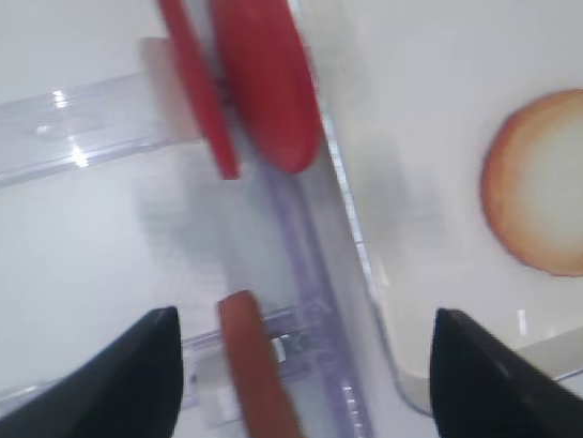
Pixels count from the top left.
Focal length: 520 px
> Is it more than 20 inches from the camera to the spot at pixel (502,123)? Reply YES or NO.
NO
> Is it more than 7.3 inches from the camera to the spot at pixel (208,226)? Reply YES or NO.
YES
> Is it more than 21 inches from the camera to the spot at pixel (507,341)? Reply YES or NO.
NO
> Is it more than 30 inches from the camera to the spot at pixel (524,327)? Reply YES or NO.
NO
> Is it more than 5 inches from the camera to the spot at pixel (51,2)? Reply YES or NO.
YES
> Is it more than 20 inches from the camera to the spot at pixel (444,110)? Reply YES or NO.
NO
